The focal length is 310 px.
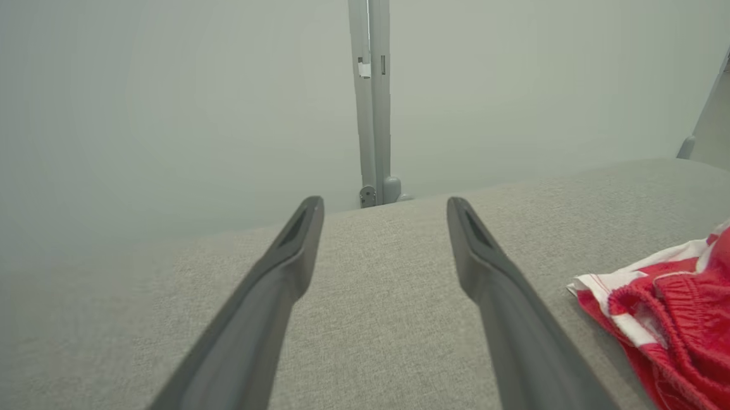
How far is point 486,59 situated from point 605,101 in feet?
1.21

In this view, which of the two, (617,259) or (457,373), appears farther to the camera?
(617,259)

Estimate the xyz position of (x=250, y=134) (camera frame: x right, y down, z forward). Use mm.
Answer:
(-210, -131, 574)

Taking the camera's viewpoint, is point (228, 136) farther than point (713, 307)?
Yes

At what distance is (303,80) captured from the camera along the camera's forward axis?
545mm

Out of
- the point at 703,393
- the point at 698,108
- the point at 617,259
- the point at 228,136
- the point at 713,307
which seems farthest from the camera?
the point at 698,108

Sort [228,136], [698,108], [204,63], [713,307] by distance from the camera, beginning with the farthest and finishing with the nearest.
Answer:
[698,108]
[228,136]
[204,63]
[713,307]

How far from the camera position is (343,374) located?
19.8cm

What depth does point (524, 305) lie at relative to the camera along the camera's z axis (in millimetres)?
68

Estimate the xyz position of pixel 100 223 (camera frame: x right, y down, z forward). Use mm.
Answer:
(-505, 36, 594)

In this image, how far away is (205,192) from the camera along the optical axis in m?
0.61

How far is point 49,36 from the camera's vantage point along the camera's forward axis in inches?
17.00

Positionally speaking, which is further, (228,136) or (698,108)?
(698,108)

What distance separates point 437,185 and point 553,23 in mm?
418

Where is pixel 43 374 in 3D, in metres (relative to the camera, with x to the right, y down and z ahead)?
(-0.222, 0.118, 0.211)

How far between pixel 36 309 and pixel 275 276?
0.34 metres

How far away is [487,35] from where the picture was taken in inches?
23.00

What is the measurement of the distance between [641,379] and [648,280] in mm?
64

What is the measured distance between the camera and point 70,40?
44.1 centimetres

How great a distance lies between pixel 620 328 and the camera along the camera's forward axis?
18.8 cm

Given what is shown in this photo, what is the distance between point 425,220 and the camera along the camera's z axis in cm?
34.6

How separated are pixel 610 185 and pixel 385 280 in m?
0.35

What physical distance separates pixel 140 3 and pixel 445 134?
0.58m
